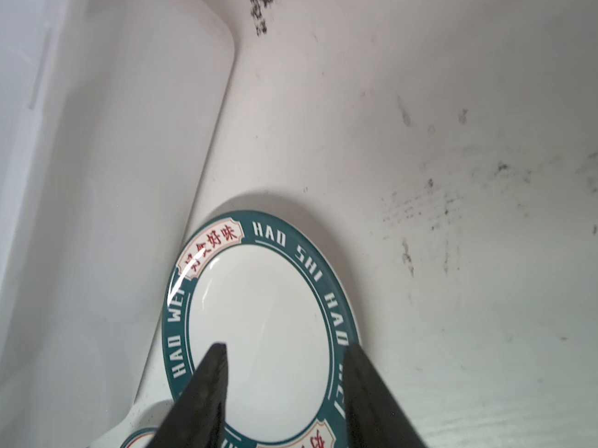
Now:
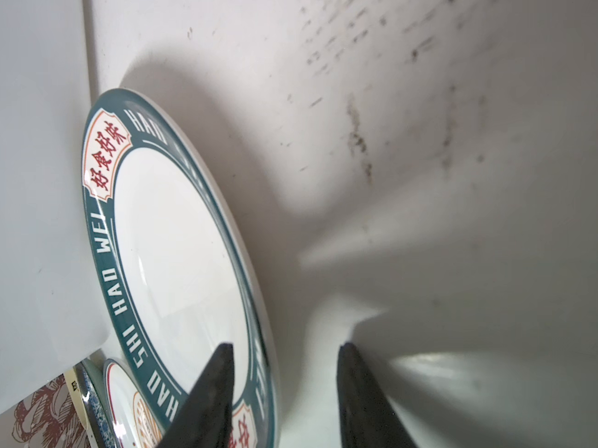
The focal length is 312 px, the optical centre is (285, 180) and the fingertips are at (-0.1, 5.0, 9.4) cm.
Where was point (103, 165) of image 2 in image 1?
[202, 252]
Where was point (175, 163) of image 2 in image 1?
[284, 256]
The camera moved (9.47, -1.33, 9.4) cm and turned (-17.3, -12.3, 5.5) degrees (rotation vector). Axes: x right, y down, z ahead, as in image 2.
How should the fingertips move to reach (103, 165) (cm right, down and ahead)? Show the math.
In image 1: (202, 252)
Lens distortion: small
Corrected for the turn = (202, 252) rotated by (17.3, 12.3, -5.5) degrees = (275, 160)
Shift in x = 275 - 103 = 172 px
Pixels from centre = 275 - 285 = -10 px
Depth = (focal length * move right - pixels from centre * move ahead) / shift = (312 * 9.47 - (-10) * 9.4) / 172 = (2954.64 - (-94)) / 172 = 3048.64 / 172 = 17.7 cm
Right of the camera = (x - centre x) * depth / focal length = (103 - 285) * 17.7 / 312 = -10.3 cm
Down from the camera = (y - centre y) * depth / focal length = (165 - 180) * 17.7 / 312 = -0.9 cm
From the fingertips = (right, down, depth) - fingertips = (-10.3, -0.9, 17.7) - (-0.1, 5.0, 9.4) = (-10.2, -5.9, 8.3) cm
Would closing now pinch that exact spot? no
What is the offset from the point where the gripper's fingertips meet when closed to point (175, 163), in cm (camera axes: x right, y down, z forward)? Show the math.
In image 1: (284, 256)
Lens distortion: small
Corrected for the turn = (284, 256) rotated by (17.3, 12.3, -5.5) degrees = (354, 157)
Shift in x = 354 - 175 = 179 px
Pixels from centre = 354 - 285 = 69 px
Depth = (focal length * move right - pixels from centre * move ahead) / shift = (312 * 9.47 - 69 * 9.4) / 179 = (2954.64 - 648.6) / 179 = 2306.04 / 179 = 12.9 cm
Right of the camera = (x - centre x) * depth / focal length = (175 - 285) * 12.9 / 312 = -4.5 cm
Down from the camera = (y - centre y) * depth / focal length = (163 - 180) * 12.9 / 312 = -0.7 cm
From the fingertips = (right, down, depth) - fingertips = (-4.5, -0.7, 12.9) - (-0.1, 5.0, 9.4) = (-4.4, -5.7, 3.5) cm
Would closing now pinch that exact spot? no
